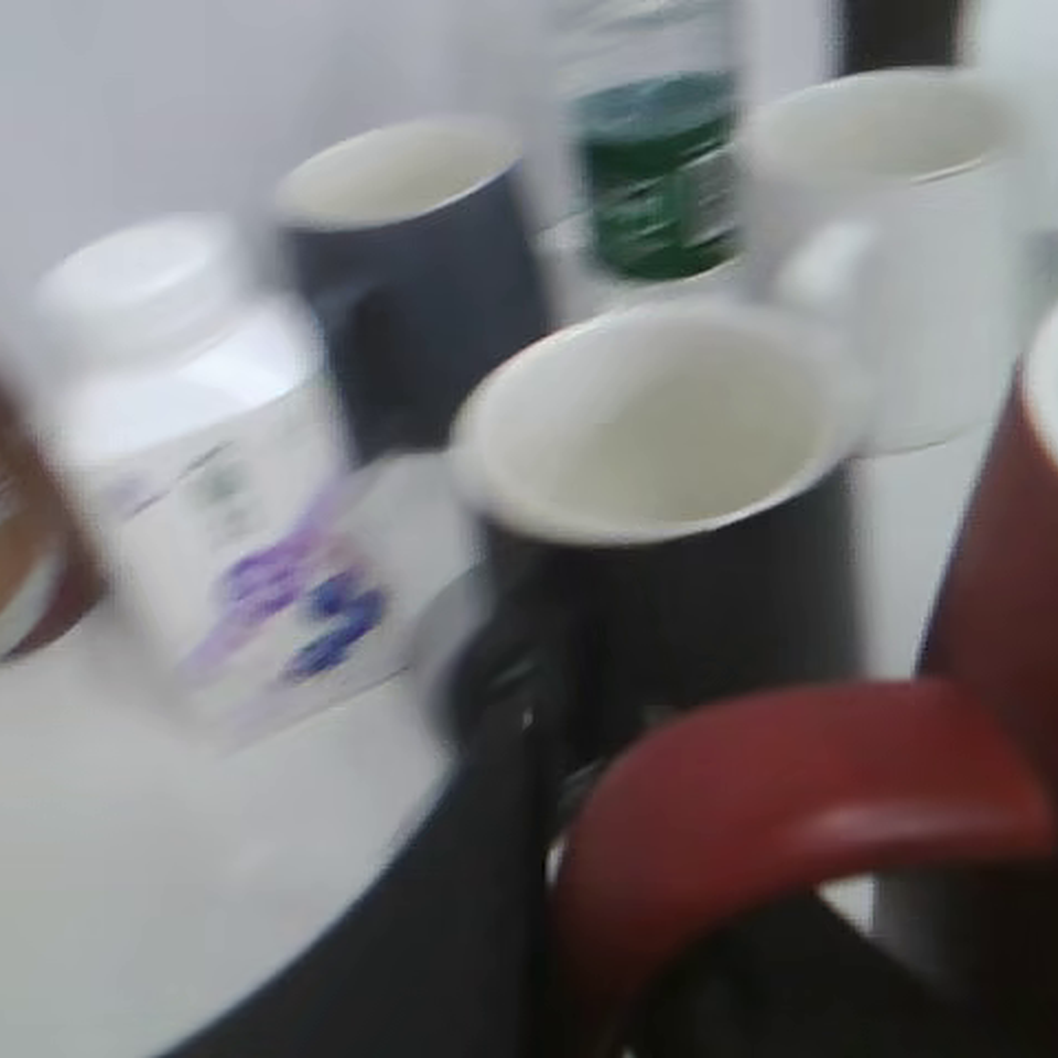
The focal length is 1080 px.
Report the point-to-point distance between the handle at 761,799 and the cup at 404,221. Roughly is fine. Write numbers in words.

Twenty-eight centimetres

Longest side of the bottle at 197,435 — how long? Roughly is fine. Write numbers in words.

Thirteen centimetres

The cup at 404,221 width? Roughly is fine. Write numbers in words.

Seven centimetres

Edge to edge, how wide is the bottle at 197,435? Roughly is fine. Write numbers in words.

Six centimetres

